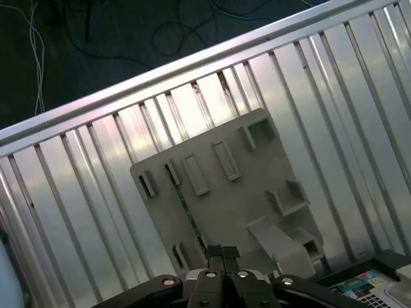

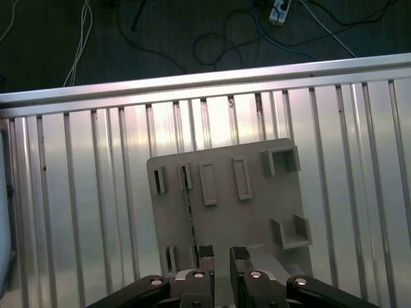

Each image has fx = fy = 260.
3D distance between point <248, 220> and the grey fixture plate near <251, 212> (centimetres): 1.2
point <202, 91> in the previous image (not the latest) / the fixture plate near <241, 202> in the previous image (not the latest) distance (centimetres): 16.5
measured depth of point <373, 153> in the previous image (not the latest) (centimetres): 36.4
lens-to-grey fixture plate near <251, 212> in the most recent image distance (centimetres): 35.3
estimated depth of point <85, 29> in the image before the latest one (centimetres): 117.2
